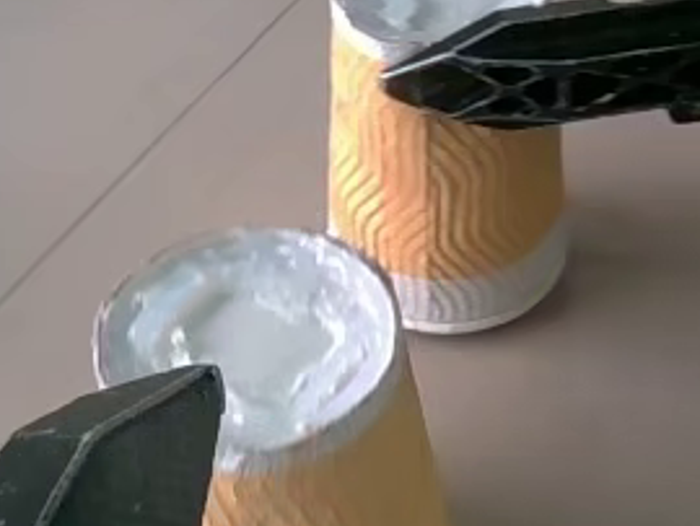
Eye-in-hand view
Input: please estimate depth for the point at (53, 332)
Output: 30.5 centimeters.
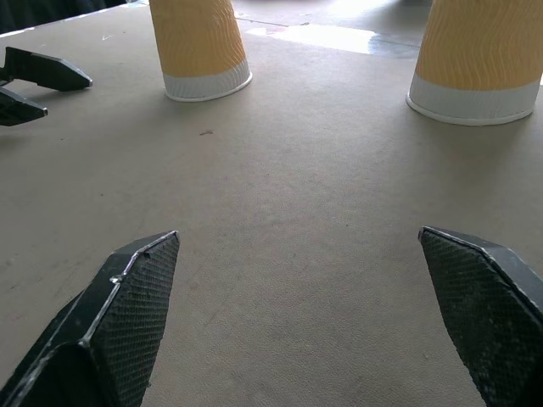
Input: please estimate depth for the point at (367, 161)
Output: 19.0 centimeters.
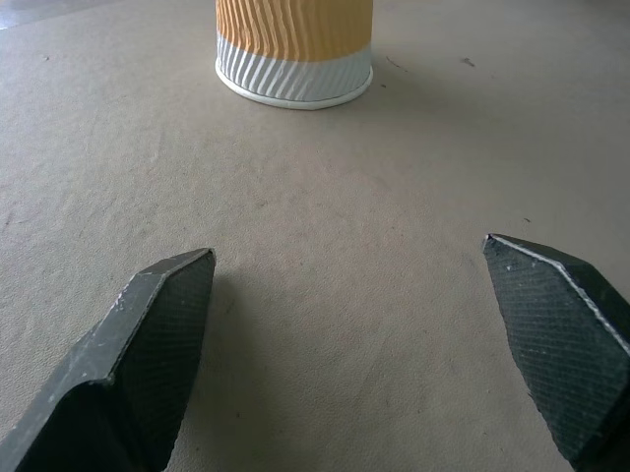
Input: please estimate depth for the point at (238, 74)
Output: 16.1 centimeters.
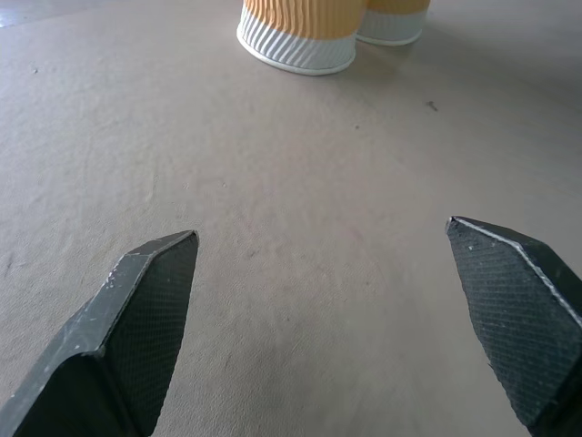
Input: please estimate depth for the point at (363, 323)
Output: 12.2 centimeters.
